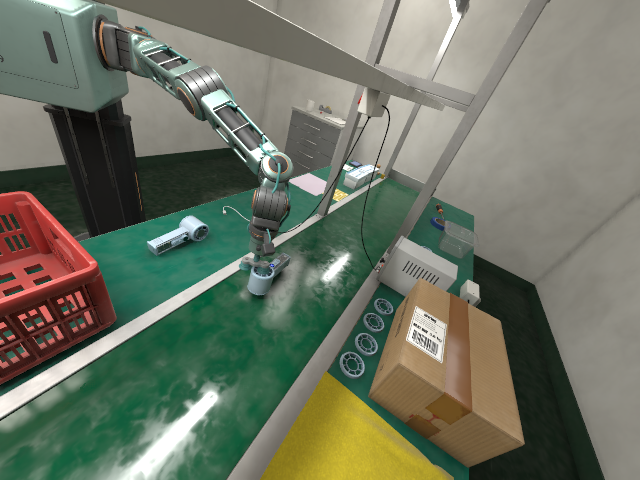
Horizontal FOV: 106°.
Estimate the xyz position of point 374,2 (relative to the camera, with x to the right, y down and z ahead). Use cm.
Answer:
(52.4, -228.3, 230.9)

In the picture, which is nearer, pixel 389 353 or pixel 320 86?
pixel 389 353

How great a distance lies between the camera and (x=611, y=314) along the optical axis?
5.181 ft

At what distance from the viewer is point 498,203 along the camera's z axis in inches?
95.29

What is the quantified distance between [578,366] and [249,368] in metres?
2.224

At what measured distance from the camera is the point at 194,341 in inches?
20.50

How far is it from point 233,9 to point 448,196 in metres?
2.849

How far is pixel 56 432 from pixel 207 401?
0.677 feet

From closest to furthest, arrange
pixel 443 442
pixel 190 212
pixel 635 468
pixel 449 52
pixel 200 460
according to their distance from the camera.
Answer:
pixel 200 460, pixel 443 442, pixel 190 212, pixel 635 468, pixel 449 52

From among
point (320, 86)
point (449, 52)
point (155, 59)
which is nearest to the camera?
point (155, 59)

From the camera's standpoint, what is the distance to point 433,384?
42.6cm

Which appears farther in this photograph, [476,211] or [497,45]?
[476,211]

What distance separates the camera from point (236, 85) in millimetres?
2851

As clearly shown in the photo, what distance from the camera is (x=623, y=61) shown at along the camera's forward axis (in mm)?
1724

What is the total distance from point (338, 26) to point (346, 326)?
10.249 feet

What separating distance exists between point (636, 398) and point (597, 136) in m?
1.881

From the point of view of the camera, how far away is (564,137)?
79.32 inches

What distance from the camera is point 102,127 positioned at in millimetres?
912

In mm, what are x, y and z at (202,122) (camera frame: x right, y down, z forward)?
(-1335, -1335, 2729)

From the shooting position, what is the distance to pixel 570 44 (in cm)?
181.5

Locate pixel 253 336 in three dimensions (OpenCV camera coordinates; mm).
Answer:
(-157, 227, 566)

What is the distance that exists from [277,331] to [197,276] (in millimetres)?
272

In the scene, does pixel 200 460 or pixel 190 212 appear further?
pixel 190 212
